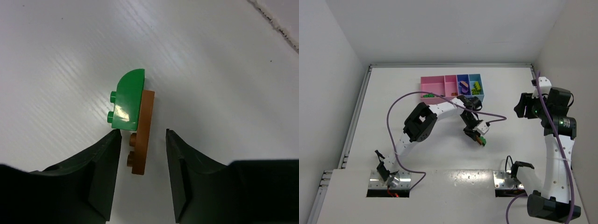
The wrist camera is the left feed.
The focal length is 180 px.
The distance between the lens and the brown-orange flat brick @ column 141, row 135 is 13 centimeters.
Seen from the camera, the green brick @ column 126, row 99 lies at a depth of 14 centimeters.
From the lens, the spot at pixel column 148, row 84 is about 17 centimeters away.
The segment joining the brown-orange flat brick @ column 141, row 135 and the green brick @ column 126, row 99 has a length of 3 centimeters.
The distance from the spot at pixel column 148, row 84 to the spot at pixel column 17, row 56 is 12 centimeters.
